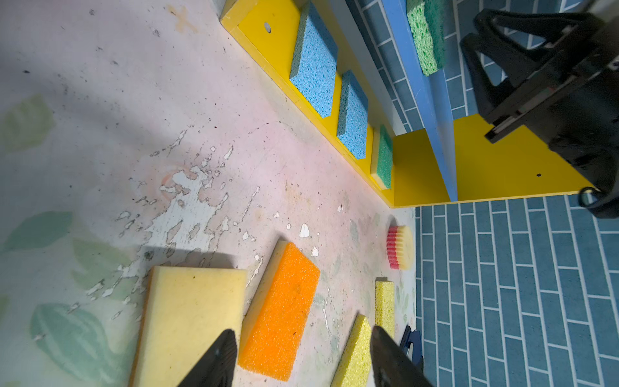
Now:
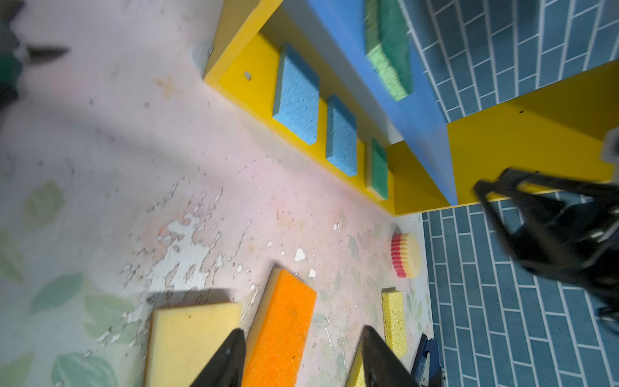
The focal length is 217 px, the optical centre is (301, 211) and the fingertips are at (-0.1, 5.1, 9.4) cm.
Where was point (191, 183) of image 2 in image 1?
[201, 133]
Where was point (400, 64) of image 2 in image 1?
[437, 32]
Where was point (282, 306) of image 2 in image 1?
[287, 279]
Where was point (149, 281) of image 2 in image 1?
[148, 234]
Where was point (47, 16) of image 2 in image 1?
out of view
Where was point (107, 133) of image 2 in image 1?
[109, 56]
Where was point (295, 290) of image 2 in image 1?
[300, 266]
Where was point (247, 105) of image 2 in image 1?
[264, 60]
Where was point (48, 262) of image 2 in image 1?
[32, 193]
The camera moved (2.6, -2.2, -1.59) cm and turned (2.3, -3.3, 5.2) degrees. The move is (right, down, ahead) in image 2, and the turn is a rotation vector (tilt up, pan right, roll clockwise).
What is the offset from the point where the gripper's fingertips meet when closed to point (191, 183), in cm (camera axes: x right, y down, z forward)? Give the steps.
Match in image 1: (201, 133)
Lens distortion: small, but non-square pixels can throw off triangulation
Estimated depth ~ 21.3 cm
Right of the camera ~ -10.7 cm
Down from the camera ~ -2.6 cm
From the fingertips = (right, down, depth) - fingertips = (-10.7, -2.6, 21.3) - (-0.1, 5.1, 9.4) = (-10.6, -7.7, 11.9) cm
Between the fingers? no
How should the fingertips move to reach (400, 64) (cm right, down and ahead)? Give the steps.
Match in image 1: (437, 32)
Lens distortion: small
Without the rotation = (437, 32) rotated by (-2.3, 3.3, -5.2) degrees = (433, 28)
Parallax in y = 28 - 64 = -36 px
Pixels from centre = 28 - 211 = -183 px
Depth = (focal length * move down - pixels from centre * move ahead) / parallax = (217 * (-2.2) - (-183) * (-1.59)) / (-36) = (-477.4 - 290.97) / (-36) = -768.37 / (-36) = 21.3 cm
Right of the camera ~ 9.8 cm
Down from the camera ~ -13.5 cm
From the fingertips = (right, down, depth) - fingertips = (9.8, -13.5, 21.3) - (-0.1, 5.1, 9.4) = (9.9, -18.6, 11.9) cm
Between the fingers? no
